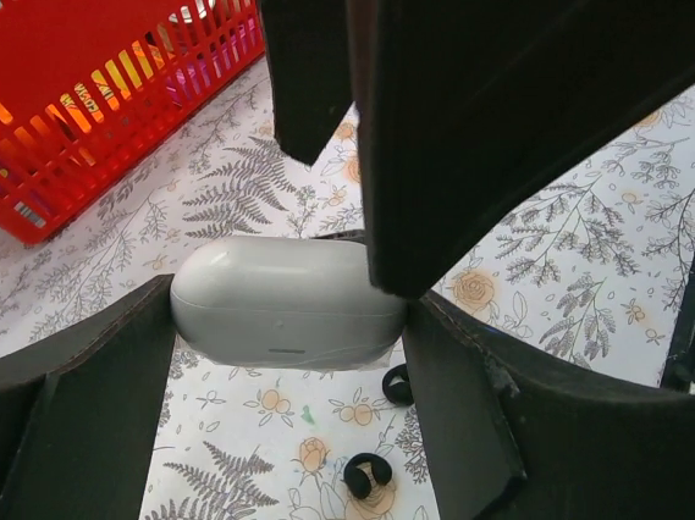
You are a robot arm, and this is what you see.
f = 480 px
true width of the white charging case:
3.5 centimetres
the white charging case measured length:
6.4 centimetres
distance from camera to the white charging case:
12.5 centimetres
